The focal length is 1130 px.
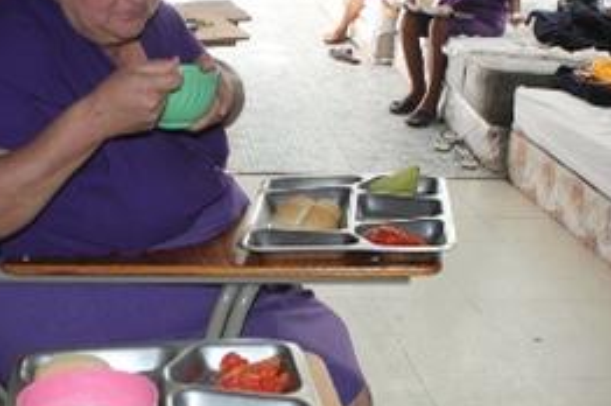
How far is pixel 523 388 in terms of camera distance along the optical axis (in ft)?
10.1

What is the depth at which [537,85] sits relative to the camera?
503 centimetres

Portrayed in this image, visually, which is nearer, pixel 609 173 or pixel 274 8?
pixel 609 173

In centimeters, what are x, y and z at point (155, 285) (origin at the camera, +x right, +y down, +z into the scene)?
(-26, 14, 192)

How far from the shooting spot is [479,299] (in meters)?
3.68

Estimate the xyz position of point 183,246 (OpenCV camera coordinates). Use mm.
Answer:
(-212, 74, 1933)

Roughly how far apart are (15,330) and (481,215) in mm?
2920

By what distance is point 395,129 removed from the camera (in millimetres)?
5800

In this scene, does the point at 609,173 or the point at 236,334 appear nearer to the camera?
the point at 236,334

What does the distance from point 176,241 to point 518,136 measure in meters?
3.15

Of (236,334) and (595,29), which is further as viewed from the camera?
(595,29)

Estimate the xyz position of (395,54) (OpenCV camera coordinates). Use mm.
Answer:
(553, -922, 7116)

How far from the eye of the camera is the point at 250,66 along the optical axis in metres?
6.90

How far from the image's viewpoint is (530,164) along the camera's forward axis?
4753 mm

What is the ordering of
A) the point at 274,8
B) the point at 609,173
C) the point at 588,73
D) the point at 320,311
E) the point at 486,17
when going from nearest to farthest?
the point at 320,311, the point at 609,173, the point at 588,73, the point at 486,17, the point at 274,8

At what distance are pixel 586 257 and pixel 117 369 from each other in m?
2.95

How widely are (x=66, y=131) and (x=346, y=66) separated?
5563 millimetres

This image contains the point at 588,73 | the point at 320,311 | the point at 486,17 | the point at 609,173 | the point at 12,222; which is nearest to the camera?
the point at 12,222

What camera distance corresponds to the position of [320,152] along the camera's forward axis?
17.2 ft

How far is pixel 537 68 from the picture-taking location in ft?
16.8

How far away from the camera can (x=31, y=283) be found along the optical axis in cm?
182

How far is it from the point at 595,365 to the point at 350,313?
2.42ft

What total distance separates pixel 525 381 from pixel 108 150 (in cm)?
167
